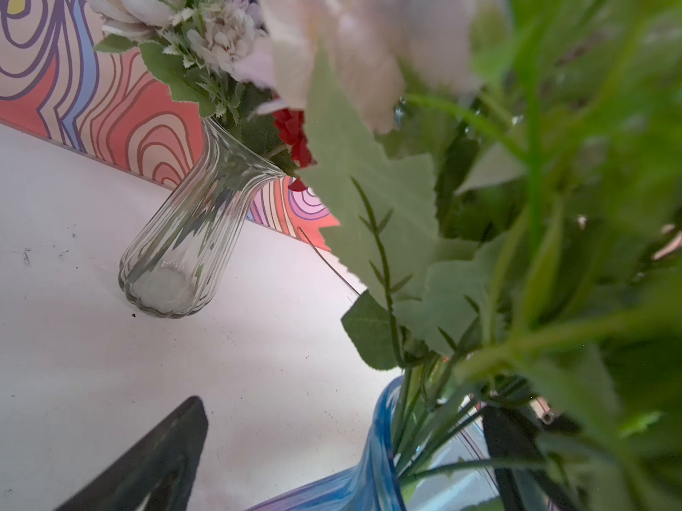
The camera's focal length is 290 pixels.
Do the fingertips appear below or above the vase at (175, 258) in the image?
below
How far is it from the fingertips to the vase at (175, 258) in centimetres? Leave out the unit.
27.1
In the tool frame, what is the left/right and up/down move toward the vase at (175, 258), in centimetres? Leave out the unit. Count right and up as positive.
(-17.4, -5.3)
